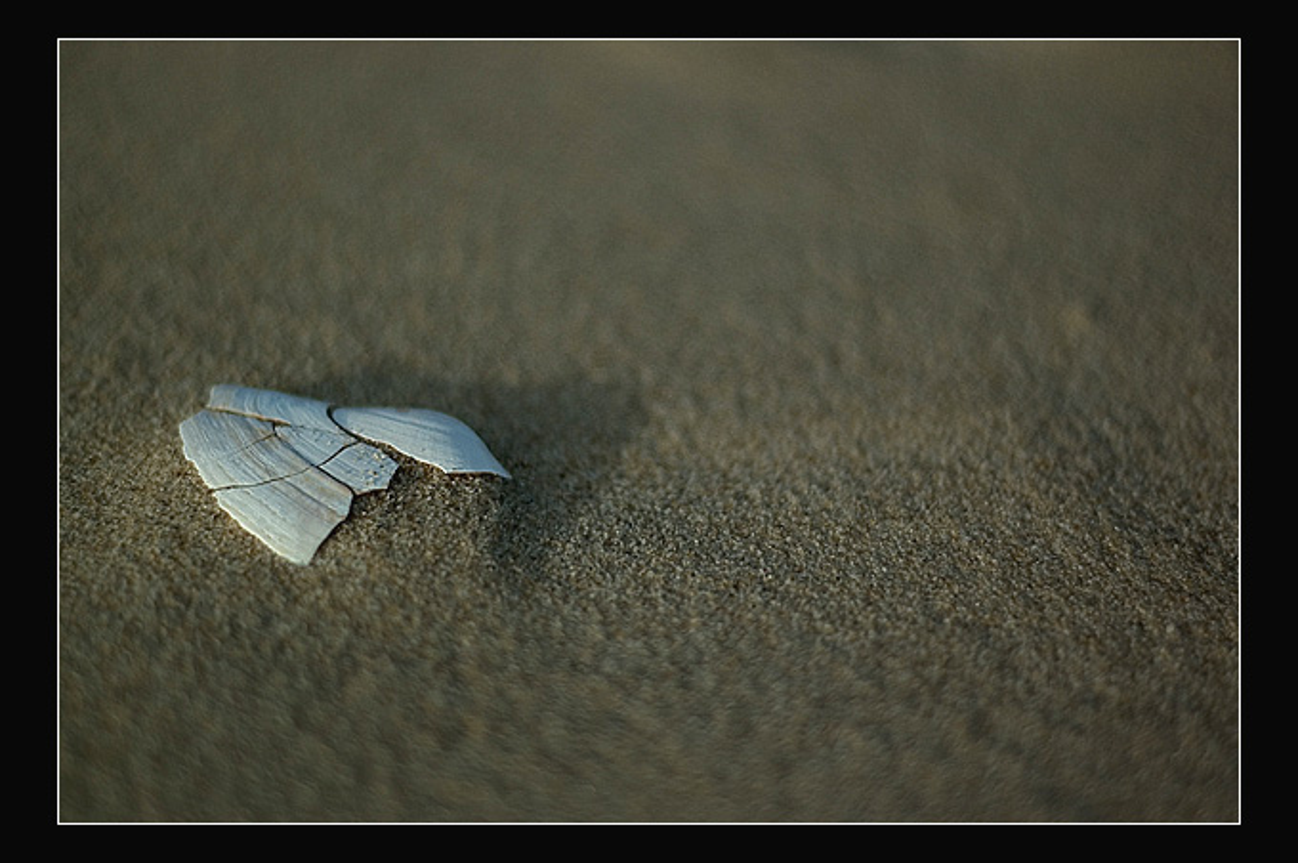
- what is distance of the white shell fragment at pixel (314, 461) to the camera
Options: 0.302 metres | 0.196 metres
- 0.196 metres
